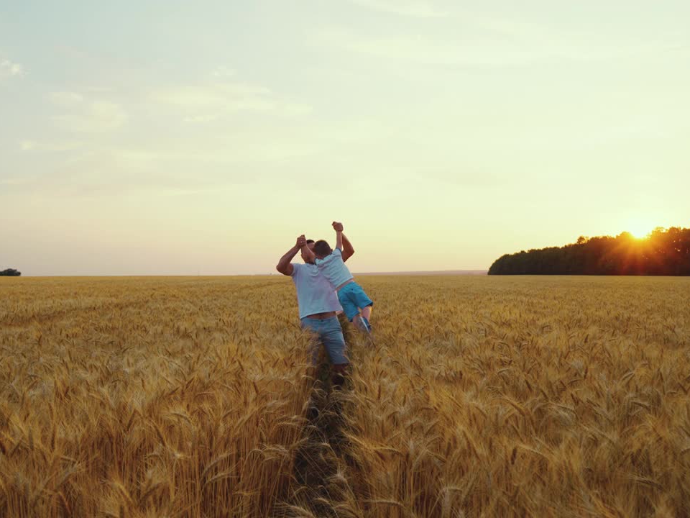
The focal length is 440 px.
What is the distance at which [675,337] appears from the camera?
570 cm

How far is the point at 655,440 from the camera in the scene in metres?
2.05

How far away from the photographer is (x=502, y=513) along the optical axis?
156 cm

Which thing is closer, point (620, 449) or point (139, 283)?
point (620, 449)

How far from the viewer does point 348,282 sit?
6.79 metres

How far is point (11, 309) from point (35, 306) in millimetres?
878

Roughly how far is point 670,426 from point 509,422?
784mm

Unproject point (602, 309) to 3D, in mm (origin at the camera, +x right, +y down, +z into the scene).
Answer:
(5405, 1074, 9510)

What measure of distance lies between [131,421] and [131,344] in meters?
3.03

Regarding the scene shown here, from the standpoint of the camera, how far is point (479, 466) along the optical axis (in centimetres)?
173

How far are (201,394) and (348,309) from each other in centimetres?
463

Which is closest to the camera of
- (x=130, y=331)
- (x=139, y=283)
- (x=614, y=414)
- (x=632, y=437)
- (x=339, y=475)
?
(x=339, y=475)

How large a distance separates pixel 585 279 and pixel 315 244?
137 ft

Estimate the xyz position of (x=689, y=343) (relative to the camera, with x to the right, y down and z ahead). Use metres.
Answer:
(4.01, 0.99, 5.31)

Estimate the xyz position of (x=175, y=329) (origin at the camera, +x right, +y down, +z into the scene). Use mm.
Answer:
(-2338, 969, 6010)

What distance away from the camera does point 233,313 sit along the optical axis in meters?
8.23

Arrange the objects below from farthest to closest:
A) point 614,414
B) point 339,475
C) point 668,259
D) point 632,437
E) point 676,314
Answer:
point 668,259 → point 676,314 → point 614,414 → point 632,437 → point 339,475

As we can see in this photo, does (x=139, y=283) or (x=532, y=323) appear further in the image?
(x=139, y=283)

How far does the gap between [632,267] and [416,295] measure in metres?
74.8

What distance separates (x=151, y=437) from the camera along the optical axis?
2060 mm

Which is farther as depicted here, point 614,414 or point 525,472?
point 614,414

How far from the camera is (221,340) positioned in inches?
191

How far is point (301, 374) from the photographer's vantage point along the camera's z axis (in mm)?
3353
